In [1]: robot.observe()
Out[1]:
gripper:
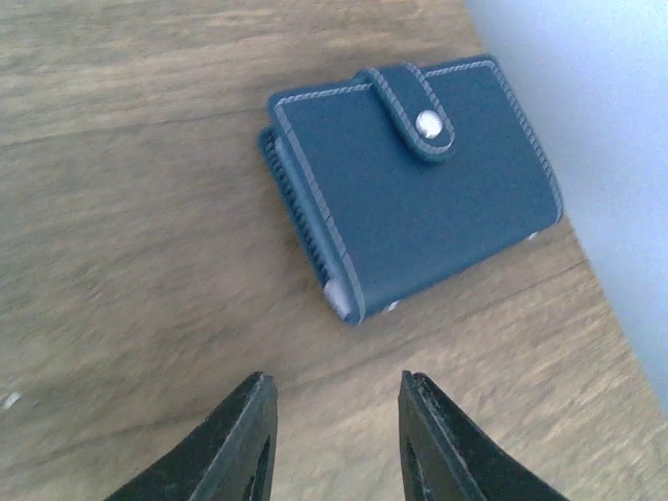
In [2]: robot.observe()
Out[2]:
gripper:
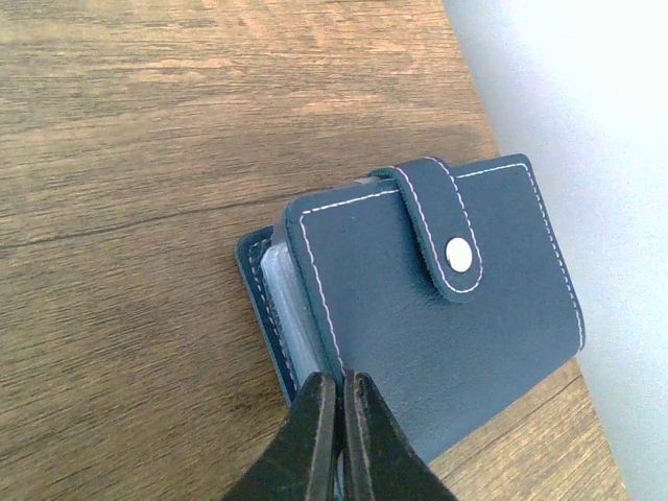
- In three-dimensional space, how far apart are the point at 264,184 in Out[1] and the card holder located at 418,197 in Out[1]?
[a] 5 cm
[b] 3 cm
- [a]
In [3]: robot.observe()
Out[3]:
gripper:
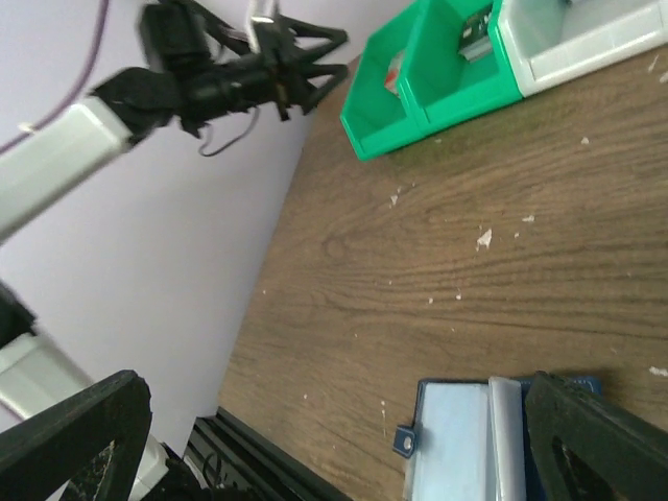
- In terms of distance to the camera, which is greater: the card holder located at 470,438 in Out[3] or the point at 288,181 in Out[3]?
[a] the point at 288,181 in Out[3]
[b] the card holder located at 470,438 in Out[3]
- [a]
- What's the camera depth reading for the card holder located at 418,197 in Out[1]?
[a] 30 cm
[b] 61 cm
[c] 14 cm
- [c]
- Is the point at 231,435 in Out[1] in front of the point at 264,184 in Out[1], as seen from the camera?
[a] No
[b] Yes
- [b]
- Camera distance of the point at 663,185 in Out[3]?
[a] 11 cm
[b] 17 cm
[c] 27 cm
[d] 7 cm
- [c]
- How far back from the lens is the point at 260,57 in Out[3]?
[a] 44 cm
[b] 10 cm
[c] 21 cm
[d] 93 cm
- [a]
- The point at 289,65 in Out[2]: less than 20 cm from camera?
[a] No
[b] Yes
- [b]
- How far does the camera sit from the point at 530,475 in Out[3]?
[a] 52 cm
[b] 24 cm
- [b]
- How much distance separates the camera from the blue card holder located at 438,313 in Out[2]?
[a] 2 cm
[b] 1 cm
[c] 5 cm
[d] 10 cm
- [d]
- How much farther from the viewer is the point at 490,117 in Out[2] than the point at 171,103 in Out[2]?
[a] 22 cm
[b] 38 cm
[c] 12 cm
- [c]
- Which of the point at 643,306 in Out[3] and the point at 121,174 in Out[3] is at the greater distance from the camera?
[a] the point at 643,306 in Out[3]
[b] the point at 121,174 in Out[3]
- [b]
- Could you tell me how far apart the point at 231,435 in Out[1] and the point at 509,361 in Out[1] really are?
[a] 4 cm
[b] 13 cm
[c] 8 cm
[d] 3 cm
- [b]
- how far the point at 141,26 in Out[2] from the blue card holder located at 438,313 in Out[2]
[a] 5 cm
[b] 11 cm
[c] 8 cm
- [b]
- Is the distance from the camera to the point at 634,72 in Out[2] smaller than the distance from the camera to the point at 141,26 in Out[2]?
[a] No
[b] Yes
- [a]
